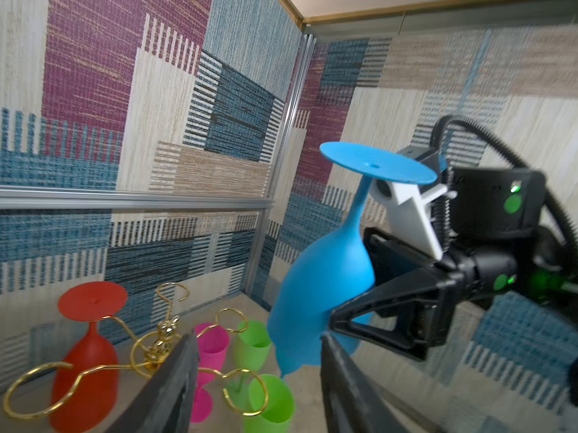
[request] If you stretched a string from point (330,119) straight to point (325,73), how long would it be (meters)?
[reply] 0.153 m
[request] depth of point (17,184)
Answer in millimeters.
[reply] 353 mm
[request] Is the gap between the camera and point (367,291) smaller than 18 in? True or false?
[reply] True
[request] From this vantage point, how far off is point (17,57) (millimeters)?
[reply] 305 mm
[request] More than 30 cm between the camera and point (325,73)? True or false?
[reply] True
